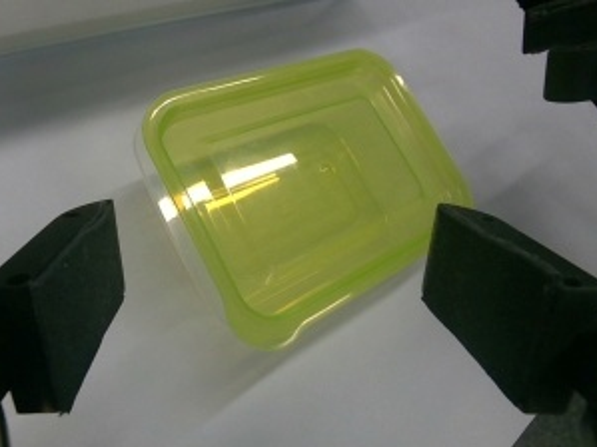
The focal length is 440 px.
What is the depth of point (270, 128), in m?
0.205
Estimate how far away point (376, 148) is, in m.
0.228
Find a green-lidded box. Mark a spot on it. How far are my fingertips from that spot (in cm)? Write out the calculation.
Where the fingertips would meet: at (264, 220), depth ≈ 10.8 cm
Green-lidded box: at (300, 170), depth ≈ 20.6 cm
Ahead = object depth - fingertip depth = 20.6 - 10.8 = 9.8 cm
Right of the fingertips ≈ 2.1 cm
Down from the fingertips ≈ -2.8 cm
Distance = √(ahead² + right² + down²) = √(9.8² + 2.1² + (-2.8)²) = 10.4 cm
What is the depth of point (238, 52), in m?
0.269
